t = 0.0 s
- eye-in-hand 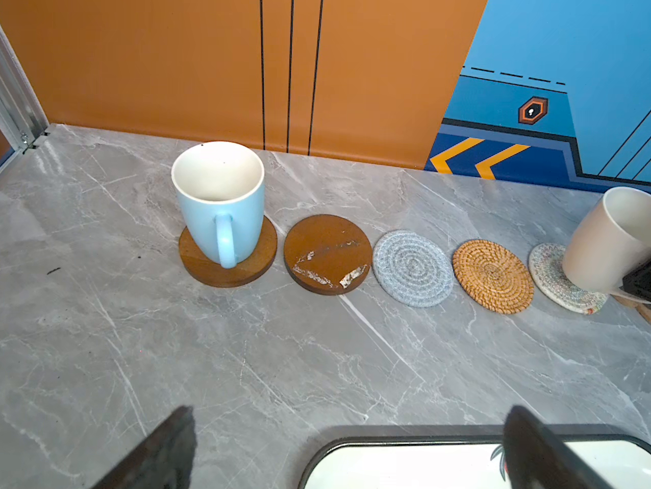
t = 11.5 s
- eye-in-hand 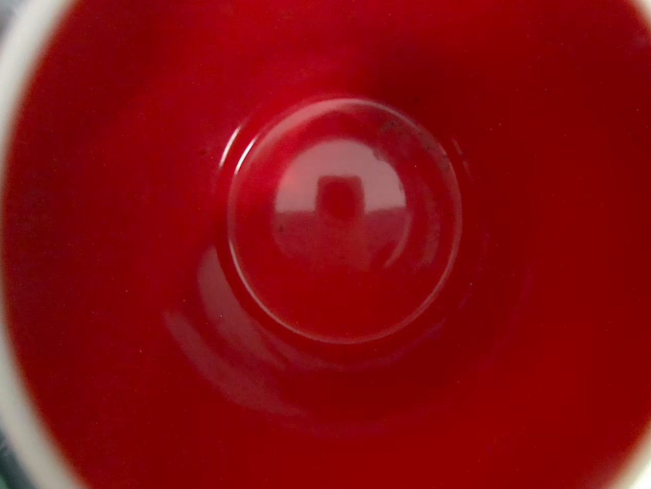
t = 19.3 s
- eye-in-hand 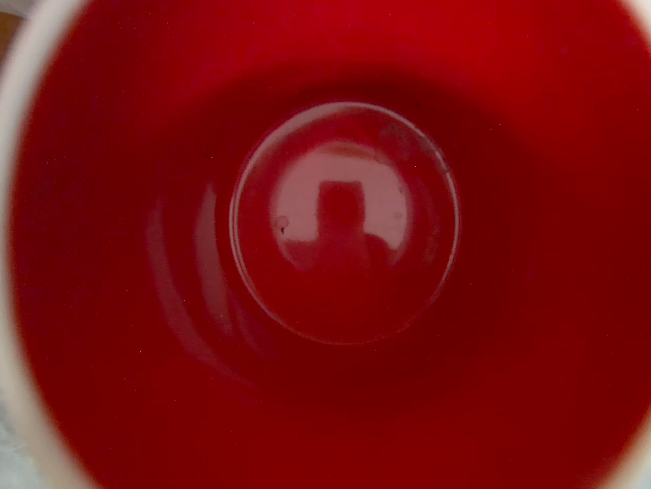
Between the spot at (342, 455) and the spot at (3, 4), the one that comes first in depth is the spot at (342, 455).
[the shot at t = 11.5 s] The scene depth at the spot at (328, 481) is 0.069 m.
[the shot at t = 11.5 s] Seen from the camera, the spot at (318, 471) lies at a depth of 0.069 m.
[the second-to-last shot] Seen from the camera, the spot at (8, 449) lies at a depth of 0.146 m.
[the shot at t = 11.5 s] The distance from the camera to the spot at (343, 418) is 0.085 m.
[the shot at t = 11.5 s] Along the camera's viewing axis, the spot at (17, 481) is 0.148 m out.
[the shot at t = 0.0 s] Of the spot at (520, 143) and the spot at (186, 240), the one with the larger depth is the spot at (520, 143).
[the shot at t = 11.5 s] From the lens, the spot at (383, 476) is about 0.067 m away.
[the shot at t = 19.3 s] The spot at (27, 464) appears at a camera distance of 0.135 m.
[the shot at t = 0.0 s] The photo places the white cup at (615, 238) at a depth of 0.331 m.
